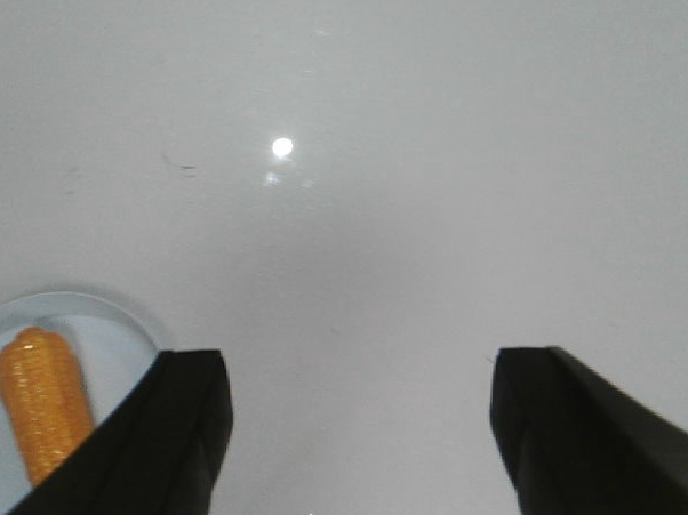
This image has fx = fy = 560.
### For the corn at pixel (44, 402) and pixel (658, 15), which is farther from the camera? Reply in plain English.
It's pixel (658, 15).

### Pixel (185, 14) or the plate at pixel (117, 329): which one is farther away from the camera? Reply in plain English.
I think pixel (185, 14).

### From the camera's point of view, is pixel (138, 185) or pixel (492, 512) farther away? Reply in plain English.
Pixel (138, 185) is further.

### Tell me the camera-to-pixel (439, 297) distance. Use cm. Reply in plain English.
41.0 centimetres, roughly.

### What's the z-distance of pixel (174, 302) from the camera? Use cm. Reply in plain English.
About 41.0 centimetres from the camera.

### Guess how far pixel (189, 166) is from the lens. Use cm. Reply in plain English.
The camera is 44.1 centimetres from pixel (189, 166).

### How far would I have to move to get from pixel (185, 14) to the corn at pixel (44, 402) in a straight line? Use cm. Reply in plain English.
Straight line: 32.8 centimetres.

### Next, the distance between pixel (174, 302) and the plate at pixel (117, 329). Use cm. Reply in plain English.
4.3 centimetres or so.

